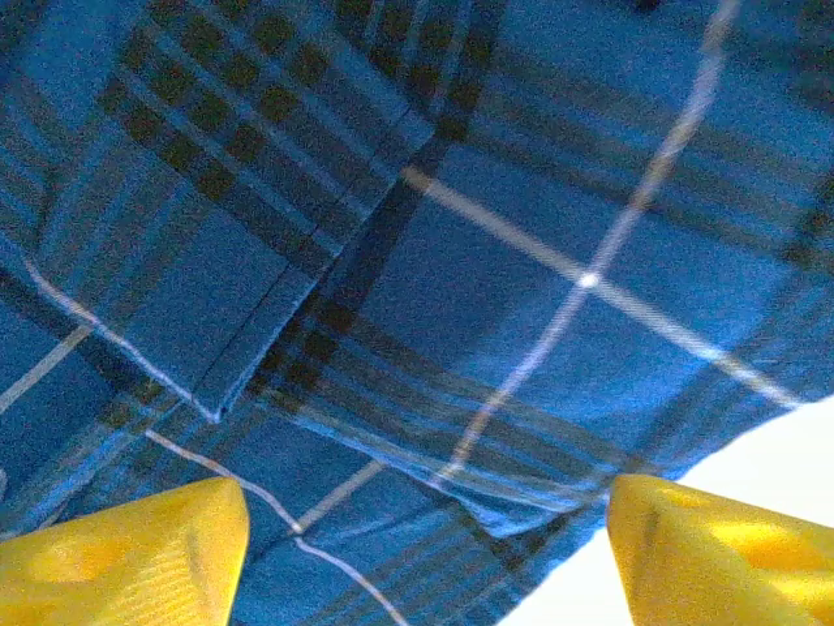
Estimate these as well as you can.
**Question:** Estimate the vertical offset, in the gripper's frame, from the end-effector axis to the plaid cloth near (519, 329). Measure in cm. Round it.
**Answer:** Up by 1 centimetre.

**Question:** Is the gripper more to the left than the plaid cloth near (519, 329) is?
**Answer:** Yes.

**Question:** Distance the end effector must still advance to come level with the plaid cloth near (519, 329) in cm? Round it.
**Answer:** About 5 centimetres.

